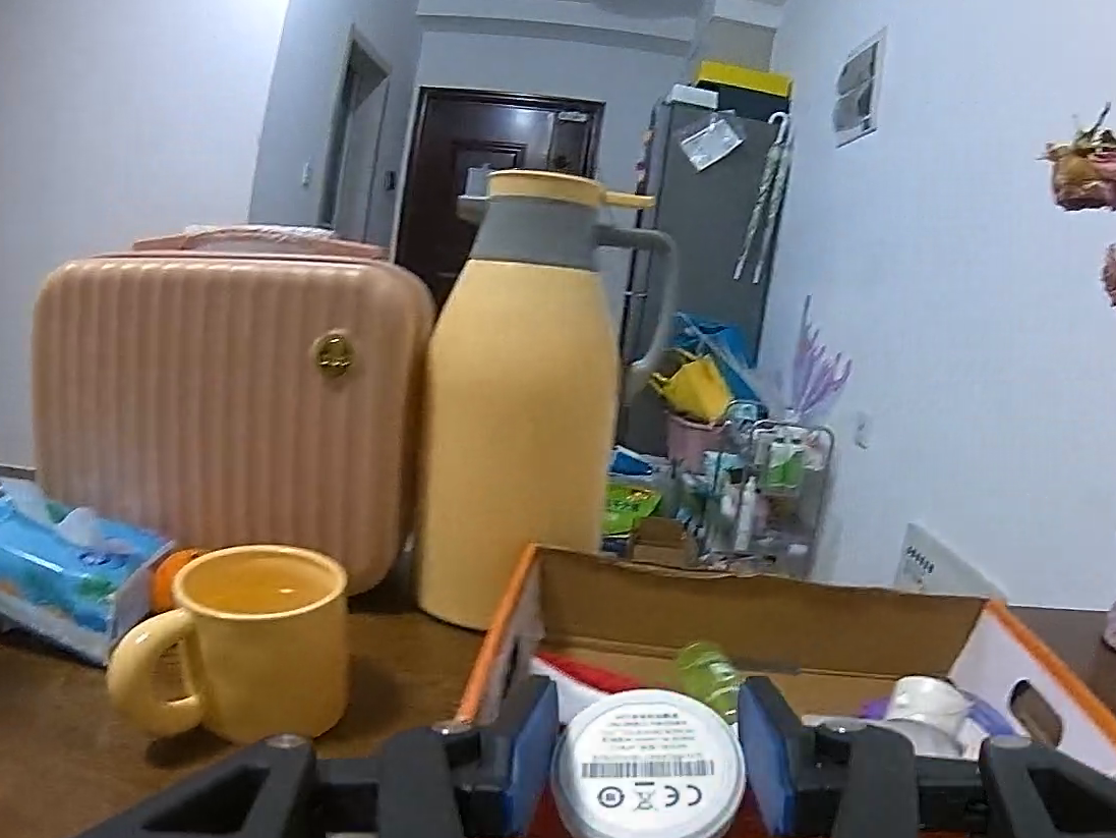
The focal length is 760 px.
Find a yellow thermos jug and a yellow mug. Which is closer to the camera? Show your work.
Yellow thermos jug: at (517, 420), depth ≈ 48.2 cm
Yellow mug: at (258, 655), depth ≈ 32.5 cm
Compare the depths: 32.5 < 48.2
Answer: yellow mug
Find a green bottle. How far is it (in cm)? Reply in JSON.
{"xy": [707, 665], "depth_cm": 44.4}
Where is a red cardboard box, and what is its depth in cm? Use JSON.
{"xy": [757, 618], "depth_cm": 50.7}
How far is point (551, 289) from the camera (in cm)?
47.7
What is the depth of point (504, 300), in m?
0.470
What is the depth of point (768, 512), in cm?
217.3
